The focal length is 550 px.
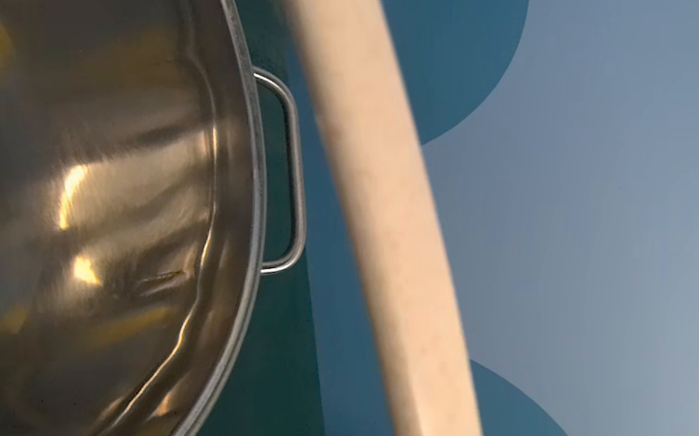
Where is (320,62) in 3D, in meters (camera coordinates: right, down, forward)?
(-0.003, -0.019, 0.072)

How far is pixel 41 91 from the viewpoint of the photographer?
0.300m

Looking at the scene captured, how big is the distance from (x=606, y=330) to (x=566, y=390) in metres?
0.080

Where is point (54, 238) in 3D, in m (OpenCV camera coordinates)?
(-0.134, 0.008, 0.300)

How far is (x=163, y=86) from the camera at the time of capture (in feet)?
0.891

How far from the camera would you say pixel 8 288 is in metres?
0.303

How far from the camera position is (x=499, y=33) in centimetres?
66.5

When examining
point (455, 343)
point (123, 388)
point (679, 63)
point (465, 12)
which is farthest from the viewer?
point (465, 12)

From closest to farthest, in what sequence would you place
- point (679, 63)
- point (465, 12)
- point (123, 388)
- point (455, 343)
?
point (455, 343), point (123, 388), point (679, 63), point (465, 12)

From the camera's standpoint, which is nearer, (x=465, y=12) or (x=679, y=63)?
(x=679, y=63)

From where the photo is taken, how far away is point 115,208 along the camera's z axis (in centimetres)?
28.7

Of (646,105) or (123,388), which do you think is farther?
(646,105)

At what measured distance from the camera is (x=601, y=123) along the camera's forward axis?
0.604 metres

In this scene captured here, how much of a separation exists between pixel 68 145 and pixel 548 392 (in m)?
0.529

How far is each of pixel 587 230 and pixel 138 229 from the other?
0.495 meters

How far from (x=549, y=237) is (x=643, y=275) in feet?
0.381

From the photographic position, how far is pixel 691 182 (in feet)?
1.823

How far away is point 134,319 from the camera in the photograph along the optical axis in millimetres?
261

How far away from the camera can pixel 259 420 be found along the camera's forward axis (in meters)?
0.543

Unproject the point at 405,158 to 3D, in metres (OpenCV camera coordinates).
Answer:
(0.008, -0.007, 0.071)

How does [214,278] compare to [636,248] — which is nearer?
[214,278]

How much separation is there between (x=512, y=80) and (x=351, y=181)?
25.09 inches

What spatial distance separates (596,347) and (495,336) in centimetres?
11.9
